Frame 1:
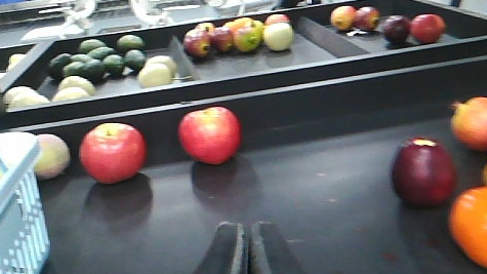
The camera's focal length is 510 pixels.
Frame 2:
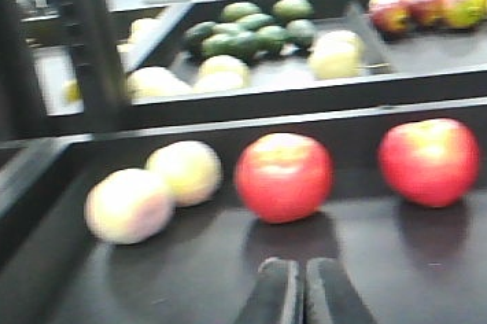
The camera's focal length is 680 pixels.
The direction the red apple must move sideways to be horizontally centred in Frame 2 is left.
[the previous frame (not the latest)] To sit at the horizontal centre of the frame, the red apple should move right.
